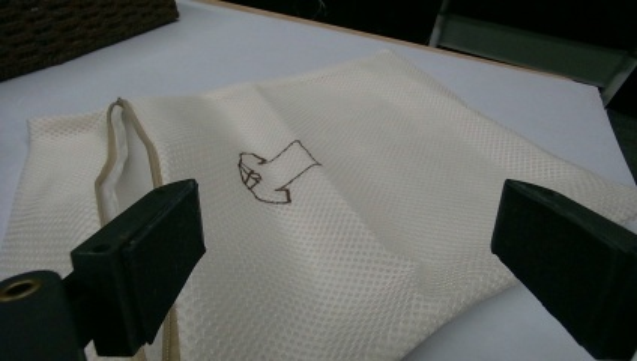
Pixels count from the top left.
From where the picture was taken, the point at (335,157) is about 256 millimeters away.
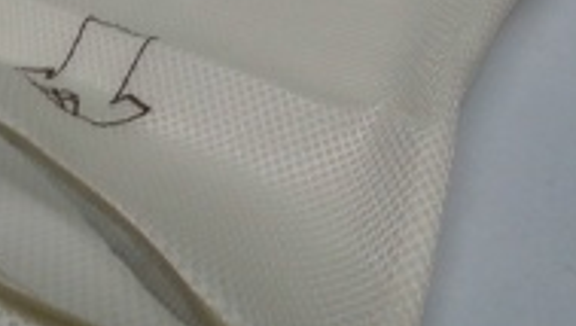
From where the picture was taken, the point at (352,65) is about 281 millimeters away.
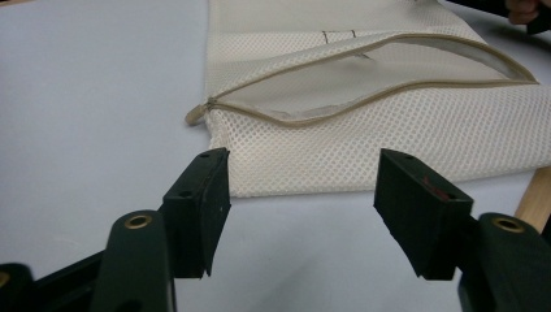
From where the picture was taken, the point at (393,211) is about 91 millimeters away.
